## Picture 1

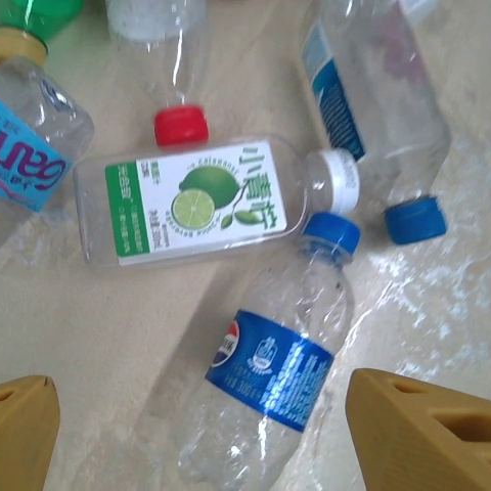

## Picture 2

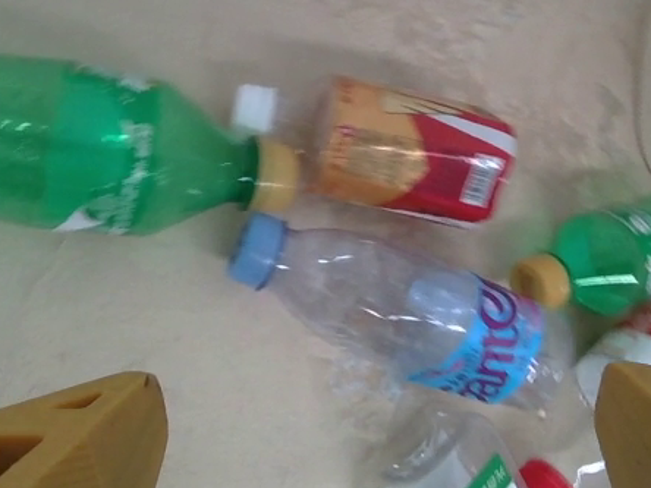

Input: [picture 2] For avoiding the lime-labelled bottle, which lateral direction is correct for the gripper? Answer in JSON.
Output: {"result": "left"}
